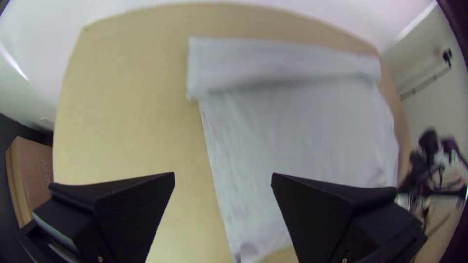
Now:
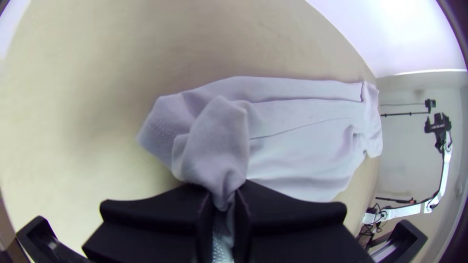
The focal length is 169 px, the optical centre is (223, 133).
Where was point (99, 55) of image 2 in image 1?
[107, 70]
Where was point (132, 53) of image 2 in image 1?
[119, 67]
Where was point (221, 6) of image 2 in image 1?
[158, 38]
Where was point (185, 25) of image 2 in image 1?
[139, 52]
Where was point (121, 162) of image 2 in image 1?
[110, 103]
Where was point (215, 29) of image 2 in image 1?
[153, 49]
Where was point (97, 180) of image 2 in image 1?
[100, 111]
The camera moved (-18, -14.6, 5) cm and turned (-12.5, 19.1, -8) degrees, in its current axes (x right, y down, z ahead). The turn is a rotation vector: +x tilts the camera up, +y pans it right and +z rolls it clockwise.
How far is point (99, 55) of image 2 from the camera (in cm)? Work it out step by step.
In image 1: (107, 70)
Lens distortion: too large to triangulate
Depth: about 8.6 cm
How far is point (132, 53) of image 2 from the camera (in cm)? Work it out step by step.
In image 1: (119, 67)
Lens distortion: too large to triangulate
Depth: about 9.9 cm
